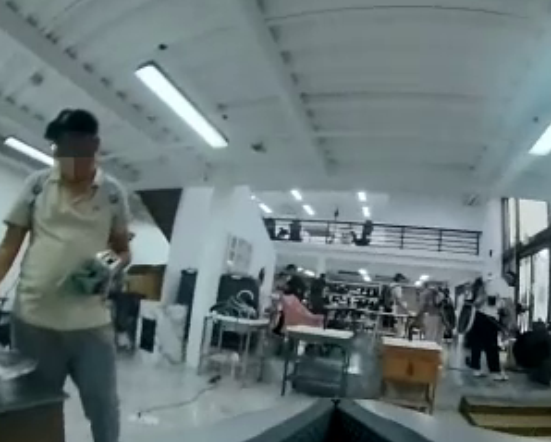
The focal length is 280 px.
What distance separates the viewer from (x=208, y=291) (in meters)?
3.878

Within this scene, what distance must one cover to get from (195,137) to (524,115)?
3701mm

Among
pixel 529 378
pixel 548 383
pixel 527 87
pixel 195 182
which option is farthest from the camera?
pixel 195 182

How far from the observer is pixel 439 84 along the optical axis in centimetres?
197.3

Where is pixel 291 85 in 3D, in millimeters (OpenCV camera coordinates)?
(105, -1170, 2365)

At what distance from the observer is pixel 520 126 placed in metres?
2.012

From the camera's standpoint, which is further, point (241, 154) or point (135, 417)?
point (241, 154)

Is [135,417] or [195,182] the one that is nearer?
[135,417]

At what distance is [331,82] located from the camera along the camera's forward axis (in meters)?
2.332

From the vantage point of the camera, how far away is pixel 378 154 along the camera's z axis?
327.2cm

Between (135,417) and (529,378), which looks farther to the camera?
(529,378)

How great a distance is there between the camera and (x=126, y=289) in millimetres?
4293

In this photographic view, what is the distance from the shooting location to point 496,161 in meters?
2.506

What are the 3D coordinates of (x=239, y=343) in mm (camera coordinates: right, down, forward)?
(-512, 1569, 3465)

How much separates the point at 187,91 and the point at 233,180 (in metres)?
1.673

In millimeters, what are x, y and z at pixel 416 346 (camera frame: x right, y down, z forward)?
(1408, 1270, 2394)

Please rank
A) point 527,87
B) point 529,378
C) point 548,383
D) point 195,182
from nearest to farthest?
point 527,87, point 548,383, point 529,378, point 195,182

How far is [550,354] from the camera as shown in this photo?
7.101 ft

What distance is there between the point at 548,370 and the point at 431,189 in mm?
2885

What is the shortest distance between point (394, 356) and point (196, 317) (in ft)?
8.632

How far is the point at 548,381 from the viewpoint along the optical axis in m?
2.059

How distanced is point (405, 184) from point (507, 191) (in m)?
1.337

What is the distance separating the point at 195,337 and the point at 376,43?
385.3 centimetres
